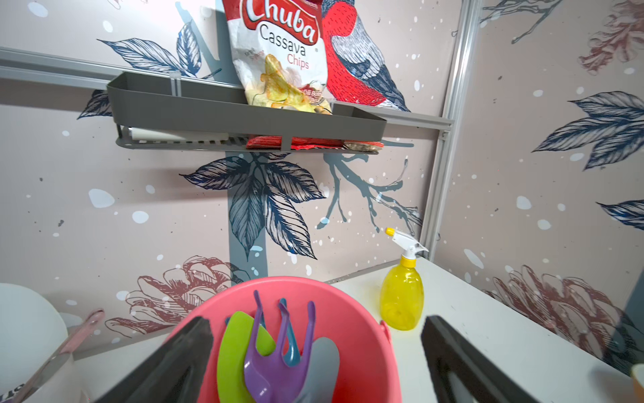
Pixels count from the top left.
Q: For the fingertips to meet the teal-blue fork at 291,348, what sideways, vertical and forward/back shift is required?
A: Approximately 3.0 centimetres left, 16.9 centimetres down and 9.2 centimetres forward.
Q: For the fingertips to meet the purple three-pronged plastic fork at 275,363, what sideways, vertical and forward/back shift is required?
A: Approximately 4.4 centimetres left, 16.4 centimetres down and 7.5 centimetres forward.
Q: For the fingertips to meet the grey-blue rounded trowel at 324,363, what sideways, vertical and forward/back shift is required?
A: Approximately 0.8 centimetres right, 20.8 centimetres down and 10.0 centimetres forward.
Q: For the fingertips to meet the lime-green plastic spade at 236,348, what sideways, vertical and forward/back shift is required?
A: Approximately 8.8 centimetres left, 16.2 centimetres down and 8.8 centimetres forward.
